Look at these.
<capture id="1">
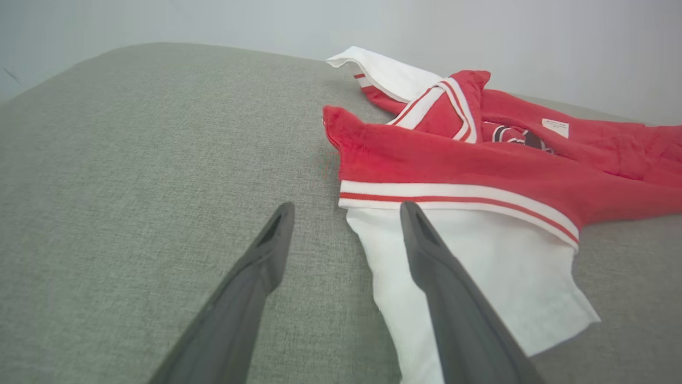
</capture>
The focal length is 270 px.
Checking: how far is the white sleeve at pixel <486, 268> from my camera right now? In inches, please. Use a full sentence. Along the camera's viewing axis, the white sleeve at pixel <486, 268> is 6 inches out.
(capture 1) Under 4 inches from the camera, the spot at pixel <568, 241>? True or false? false
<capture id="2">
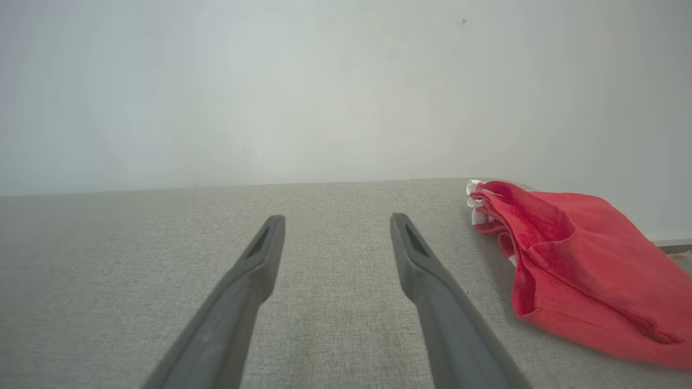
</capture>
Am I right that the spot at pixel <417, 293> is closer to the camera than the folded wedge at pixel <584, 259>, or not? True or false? true
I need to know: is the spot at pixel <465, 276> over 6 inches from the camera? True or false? true
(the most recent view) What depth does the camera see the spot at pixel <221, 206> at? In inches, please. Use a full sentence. The spot at pixel <221, 206> appears at a camera distance of 12 inches.
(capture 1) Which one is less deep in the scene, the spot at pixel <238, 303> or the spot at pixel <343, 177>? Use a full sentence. Out of the spot at pixel <238, 303> and the spot at pixel <343, 177>, closest to the camera is the spot at pixel <238, 303>.
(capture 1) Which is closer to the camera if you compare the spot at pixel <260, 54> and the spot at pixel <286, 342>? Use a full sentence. Depth-wise, of the spot at pixel <260, 54> and the spot at pixel <286, 342>, the nearer is the spot at pixel <286, 342>.
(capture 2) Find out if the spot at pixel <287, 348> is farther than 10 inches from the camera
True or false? false
